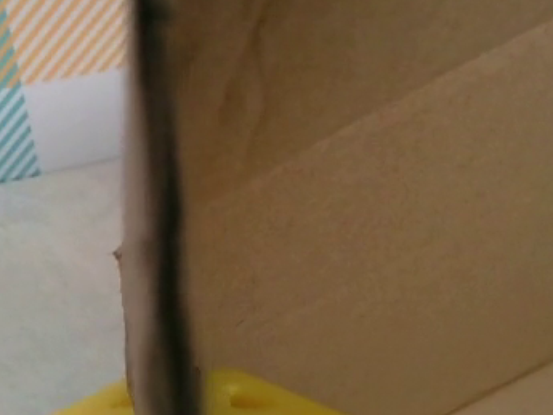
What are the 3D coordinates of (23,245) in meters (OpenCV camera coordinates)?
(-0.165, 0.026, 0.395)

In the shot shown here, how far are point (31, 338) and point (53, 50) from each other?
0.595 feet

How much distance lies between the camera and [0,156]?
0.42 metres

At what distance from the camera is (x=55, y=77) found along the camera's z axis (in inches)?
15.76

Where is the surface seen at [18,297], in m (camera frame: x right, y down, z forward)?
(-0.155, 0.054, 0.365)

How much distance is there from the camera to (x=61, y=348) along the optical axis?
1.127ft

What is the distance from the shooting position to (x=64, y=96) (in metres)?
0.41

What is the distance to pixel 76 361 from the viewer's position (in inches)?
13.33

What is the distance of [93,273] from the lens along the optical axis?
38.4 centimetres

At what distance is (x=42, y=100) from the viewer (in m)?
0.41

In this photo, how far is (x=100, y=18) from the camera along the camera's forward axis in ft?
1.27

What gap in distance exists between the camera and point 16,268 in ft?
1.25

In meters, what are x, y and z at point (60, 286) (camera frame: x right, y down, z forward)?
(-0.132, 0.048, 0.374)
